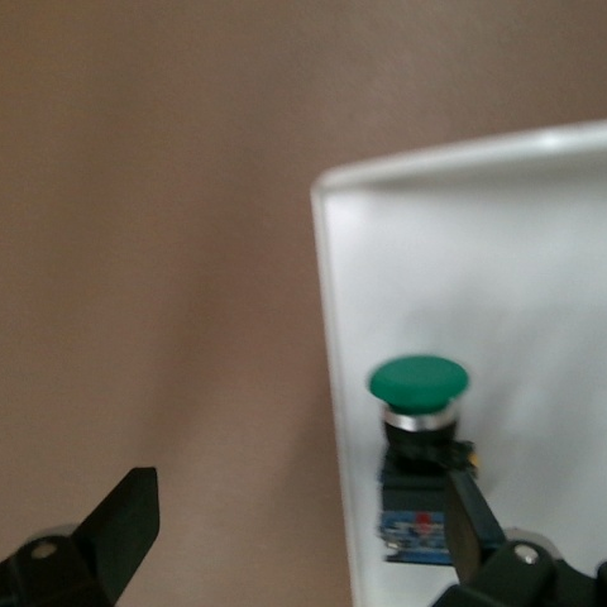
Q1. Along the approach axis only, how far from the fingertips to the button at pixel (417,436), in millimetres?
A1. 16 millimetres

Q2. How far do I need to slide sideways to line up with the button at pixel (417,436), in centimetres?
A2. 4.0 centimetres right

